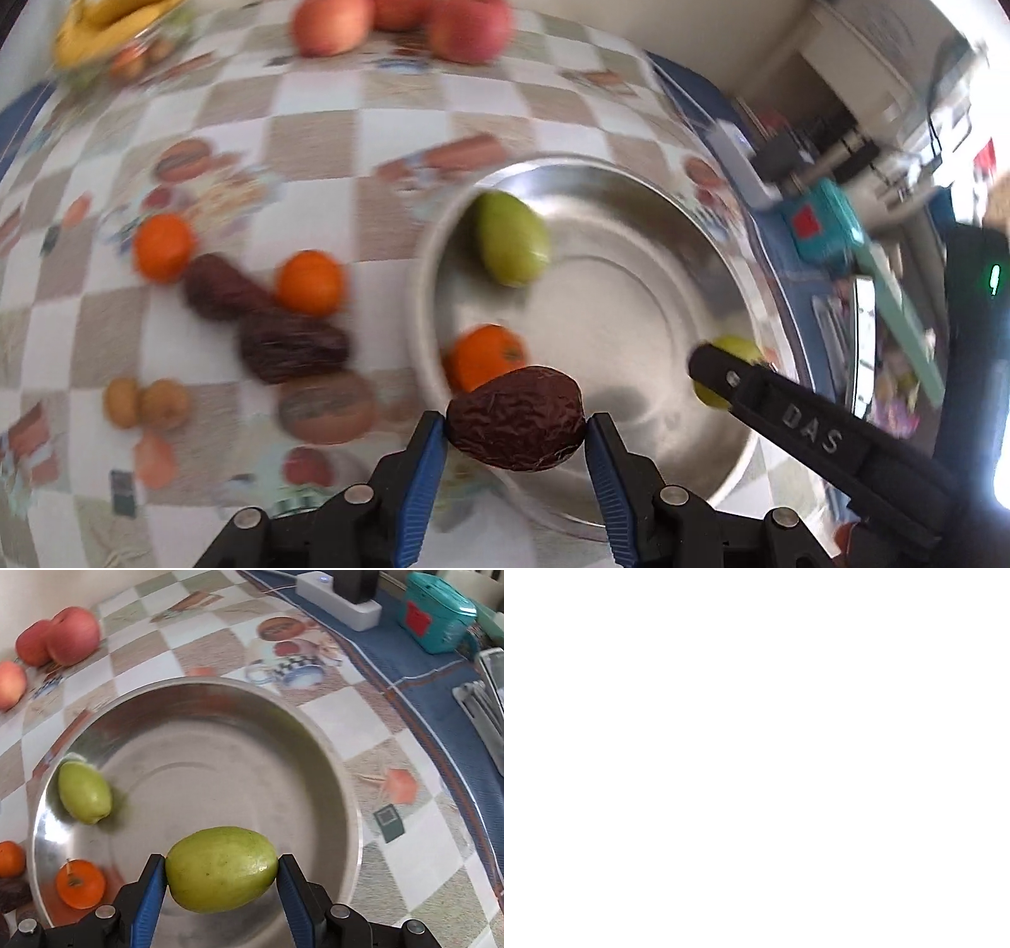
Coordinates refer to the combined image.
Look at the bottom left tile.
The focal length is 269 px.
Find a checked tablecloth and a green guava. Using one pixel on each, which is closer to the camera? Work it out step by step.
Checked tablecloth: pixel (142, 645), depth ≈ 26.1 cm
Green guava: pixel (222, 868), depth ≈ 10.1 cm
Depths: 10.1 < 26.1
Closer to the camera: green guava
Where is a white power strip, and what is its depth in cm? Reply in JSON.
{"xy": [339, 598], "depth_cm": 22.7}
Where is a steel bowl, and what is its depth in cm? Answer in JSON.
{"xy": [330, 763], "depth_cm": 15.3}
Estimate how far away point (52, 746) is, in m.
0.233
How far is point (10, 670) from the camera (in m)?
0.254
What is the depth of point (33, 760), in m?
0.234
